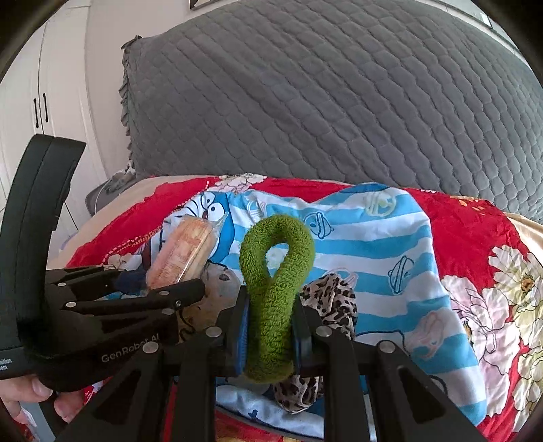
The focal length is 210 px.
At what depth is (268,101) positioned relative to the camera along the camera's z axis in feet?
1.31

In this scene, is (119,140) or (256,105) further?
(119,140)

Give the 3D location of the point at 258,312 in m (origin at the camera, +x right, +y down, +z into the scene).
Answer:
(-0.006, 0.037, 0.096)

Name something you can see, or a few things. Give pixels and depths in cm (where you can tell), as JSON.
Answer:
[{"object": "leopard-print scrunchie", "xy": [333, 295], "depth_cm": 14.5}, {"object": "green hair tie", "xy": [271, 272]}]

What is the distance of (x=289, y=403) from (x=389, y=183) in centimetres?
45.2

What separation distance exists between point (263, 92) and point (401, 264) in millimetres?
441

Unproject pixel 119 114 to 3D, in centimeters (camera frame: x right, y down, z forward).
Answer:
(-92.0, -74.4, 84.7)

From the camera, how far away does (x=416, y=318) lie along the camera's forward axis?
0.378ft

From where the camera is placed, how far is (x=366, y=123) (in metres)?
0.36

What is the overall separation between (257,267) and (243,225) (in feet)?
0.55

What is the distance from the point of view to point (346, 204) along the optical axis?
22.7 cm

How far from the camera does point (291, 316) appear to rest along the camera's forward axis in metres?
0.09

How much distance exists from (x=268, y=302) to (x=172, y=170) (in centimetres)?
61.5

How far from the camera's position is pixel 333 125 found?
15.12 inches

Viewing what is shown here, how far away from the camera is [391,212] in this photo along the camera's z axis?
19.1cm

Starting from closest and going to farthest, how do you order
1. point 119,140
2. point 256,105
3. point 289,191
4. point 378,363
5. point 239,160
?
1. point 378,363
2. point 289,191
3. point 256,105
4. point 239,160
5. point 119,140

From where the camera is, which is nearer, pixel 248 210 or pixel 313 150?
pixel 248 210

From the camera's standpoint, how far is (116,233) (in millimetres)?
301
